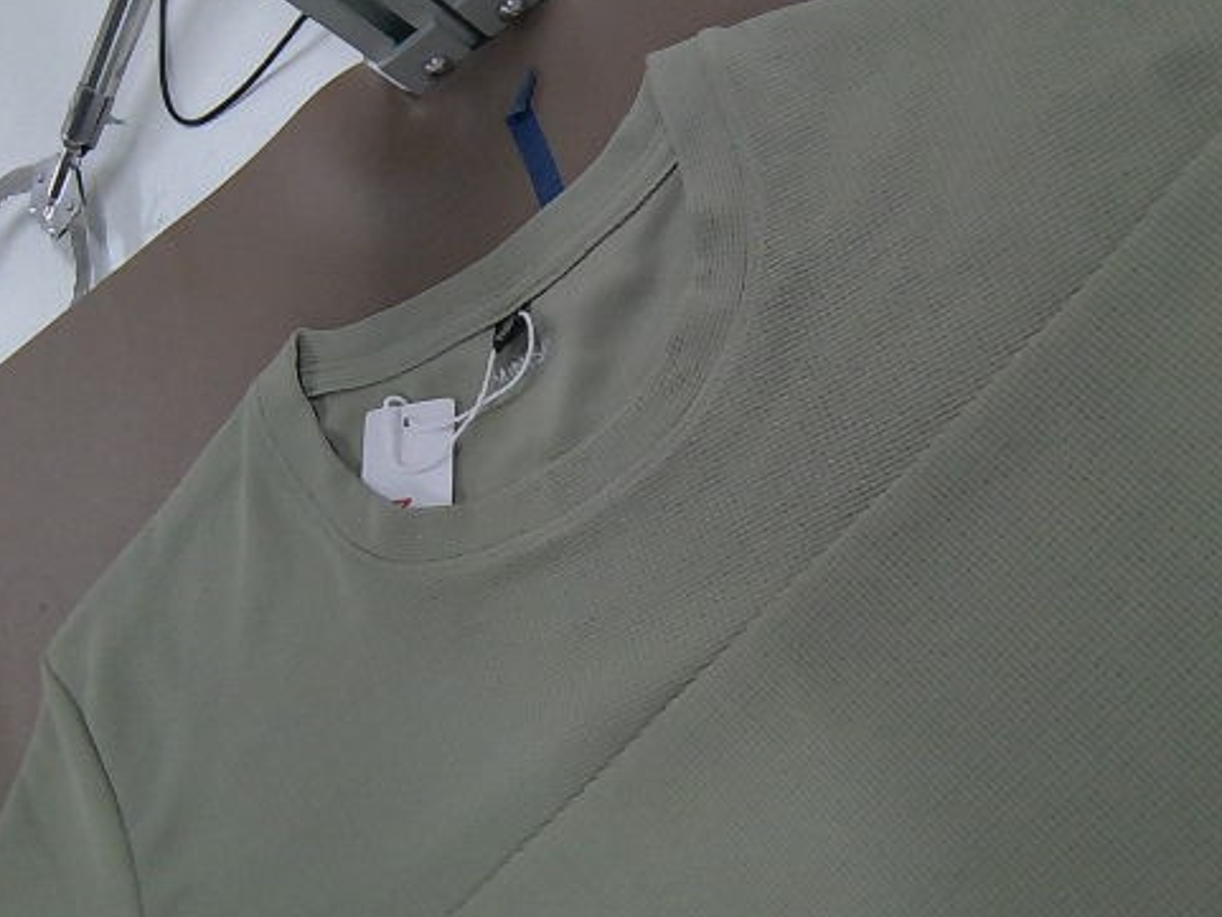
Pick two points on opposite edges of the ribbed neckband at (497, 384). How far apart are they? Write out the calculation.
Physical span ≈ 17.9 cm
Endpoints: (327, 517), (743, 194)
Apparent span = √((743 − 327)² + (517 − 194)²) = 527 px
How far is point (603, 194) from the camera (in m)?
0.37
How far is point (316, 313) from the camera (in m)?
0.43
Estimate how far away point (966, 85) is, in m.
0.32
